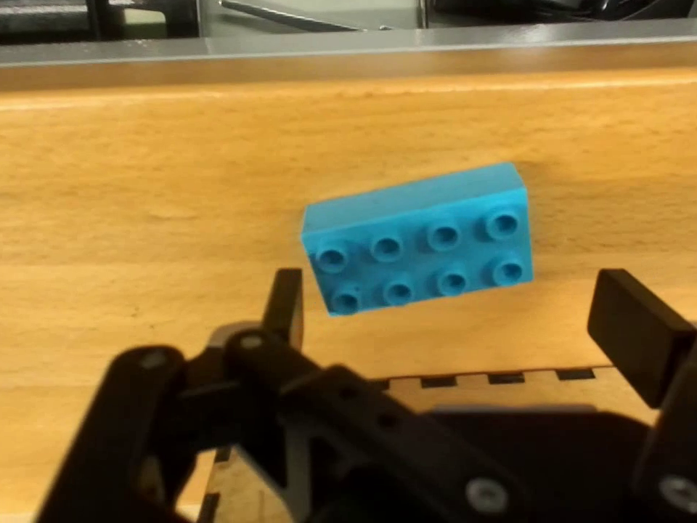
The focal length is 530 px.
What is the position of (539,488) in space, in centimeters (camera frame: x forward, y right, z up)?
(7.8, 2.8, -3.3)

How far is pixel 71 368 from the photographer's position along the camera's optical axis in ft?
0.764

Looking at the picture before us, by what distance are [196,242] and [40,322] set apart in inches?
3.20

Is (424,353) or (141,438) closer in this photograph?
(141,438)

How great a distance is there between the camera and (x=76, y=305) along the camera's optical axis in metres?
0.214

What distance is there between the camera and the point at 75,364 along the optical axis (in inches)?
9.13

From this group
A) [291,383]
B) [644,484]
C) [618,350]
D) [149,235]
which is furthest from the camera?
[149,235]

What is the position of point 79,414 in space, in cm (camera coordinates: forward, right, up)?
(24.8, -12.5, -7.1)

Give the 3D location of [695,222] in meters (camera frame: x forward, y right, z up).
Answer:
(0.183, 0.120, 0.013)

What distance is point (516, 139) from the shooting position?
0.169 m

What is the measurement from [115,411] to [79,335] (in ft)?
0.493

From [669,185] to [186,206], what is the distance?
0.537ft

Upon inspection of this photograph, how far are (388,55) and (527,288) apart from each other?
0.325ft

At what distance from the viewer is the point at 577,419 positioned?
9.3 centimetres

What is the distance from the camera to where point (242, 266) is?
200 mm

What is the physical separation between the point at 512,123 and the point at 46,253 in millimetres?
174

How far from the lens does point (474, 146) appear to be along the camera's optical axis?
0.561 ft

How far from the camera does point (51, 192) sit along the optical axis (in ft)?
0.618

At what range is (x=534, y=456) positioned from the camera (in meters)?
0.084

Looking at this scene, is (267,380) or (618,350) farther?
(618,350)

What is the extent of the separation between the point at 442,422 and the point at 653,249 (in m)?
0.138

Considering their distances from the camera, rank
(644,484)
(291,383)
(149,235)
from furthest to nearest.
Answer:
(149,235) → (291,383) → (644,484)
